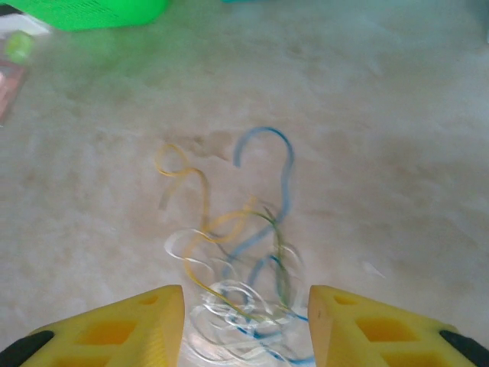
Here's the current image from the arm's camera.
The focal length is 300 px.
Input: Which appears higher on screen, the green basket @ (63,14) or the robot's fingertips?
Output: The green basket @ (63,14) is higher in the 2D image.
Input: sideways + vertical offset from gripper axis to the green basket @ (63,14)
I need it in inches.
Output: Aligning the claw with the green basket @ (63,14) in the end effector's frame takes 8 inches to the left and 4 inches up.
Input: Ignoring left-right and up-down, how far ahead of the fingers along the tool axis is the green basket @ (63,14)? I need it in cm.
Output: 33 centimeters from the fingertips.
